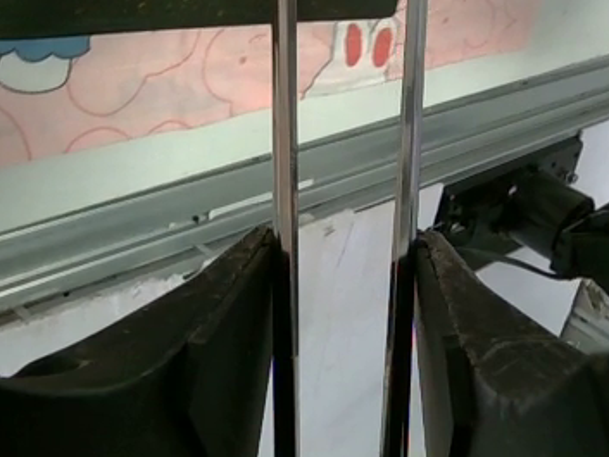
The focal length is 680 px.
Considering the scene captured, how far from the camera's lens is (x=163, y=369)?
75mm

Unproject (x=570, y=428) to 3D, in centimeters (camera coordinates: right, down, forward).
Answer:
(1.8, 1.3, 4.4)

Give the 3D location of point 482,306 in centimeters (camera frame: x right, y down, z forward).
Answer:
(2.5, 1.1, 9.6)

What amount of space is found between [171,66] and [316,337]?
9.60 inches

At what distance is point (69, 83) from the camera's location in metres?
0.275

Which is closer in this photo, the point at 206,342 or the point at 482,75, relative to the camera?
the point at 206,342

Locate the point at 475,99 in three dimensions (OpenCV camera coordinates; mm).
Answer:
(122, -92, 471)

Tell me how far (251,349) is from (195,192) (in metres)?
0.238

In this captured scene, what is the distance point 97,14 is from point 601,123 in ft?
1.721

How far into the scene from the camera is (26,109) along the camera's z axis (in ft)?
0.882

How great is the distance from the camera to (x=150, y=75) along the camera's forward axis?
295 mm

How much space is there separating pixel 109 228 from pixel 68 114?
6.8 centimetres

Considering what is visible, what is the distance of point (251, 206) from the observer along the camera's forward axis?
0.387 meters

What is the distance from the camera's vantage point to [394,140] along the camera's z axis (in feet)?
1.421

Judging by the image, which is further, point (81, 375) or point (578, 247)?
point (578, 247)

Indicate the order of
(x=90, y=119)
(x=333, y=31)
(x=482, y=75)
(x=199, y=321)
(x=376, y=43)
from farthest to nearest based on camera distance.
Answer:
(x=482, y=75), (x=376, y=43), (x=333, y=31), (x=90, y=119), (x=199, y=321)

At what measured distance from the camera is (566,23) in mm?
500

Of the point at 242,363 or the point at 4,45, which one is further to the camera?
the point at 4,45

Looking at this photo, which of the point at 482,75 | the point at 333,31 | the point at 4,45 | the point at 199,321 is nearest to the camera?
the point at 199,321

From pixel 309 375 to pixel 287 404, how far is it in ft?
1.184

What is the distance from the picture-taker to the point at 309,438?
554 mm

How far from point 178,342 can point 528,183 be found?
1.639 feet

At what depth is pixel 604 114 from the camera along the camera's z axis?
2.063ft
